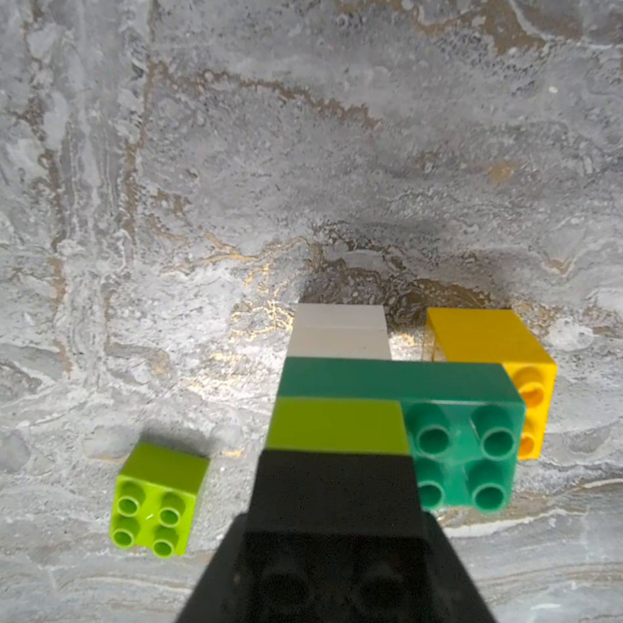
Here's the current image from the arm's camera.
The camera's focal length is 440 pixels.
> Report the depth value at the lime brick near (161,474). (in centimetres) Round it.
17 cm
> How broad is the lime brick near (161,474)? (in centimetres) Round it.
3 cm
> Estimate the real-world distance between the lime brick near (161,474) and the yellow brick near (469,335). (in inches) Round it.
5 in
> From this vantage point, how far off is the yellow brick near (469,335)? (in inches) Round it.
6 in
